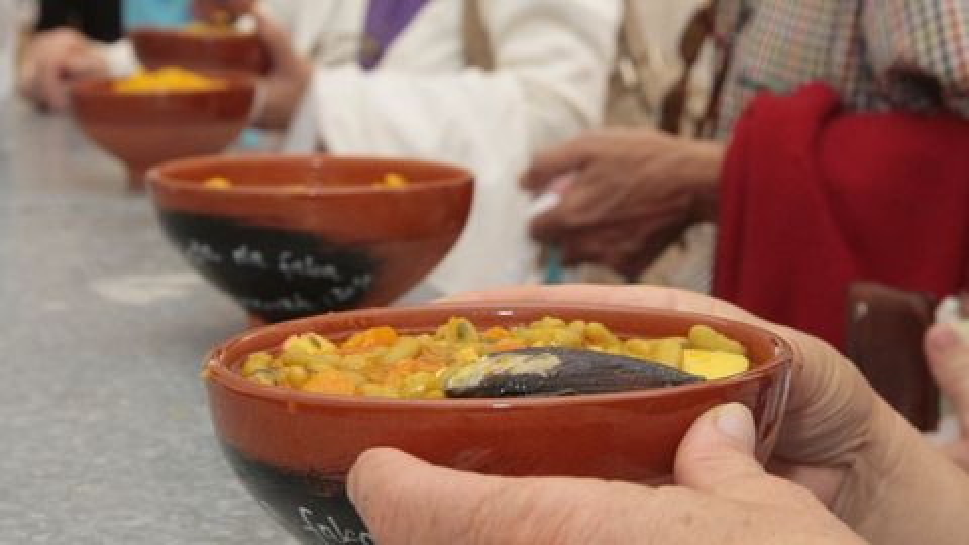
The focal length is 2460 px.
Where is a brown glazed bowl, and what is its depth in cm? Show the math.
Pixel: (309, 229)
Edges: (164, 225), (463, 229)
Size in pixels = sqrt((463 - 164)^2 + (229 - 225)^2) = 299 px
Real size ≈ 13.8 cm
Depth = focal length * real size / size in pixels = 2460 * 13.8 / 299 = 113.5 cm
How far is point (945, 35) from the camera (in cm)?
146.8
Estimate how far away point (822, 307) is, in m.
1.58
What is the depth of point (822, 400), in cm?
92.6
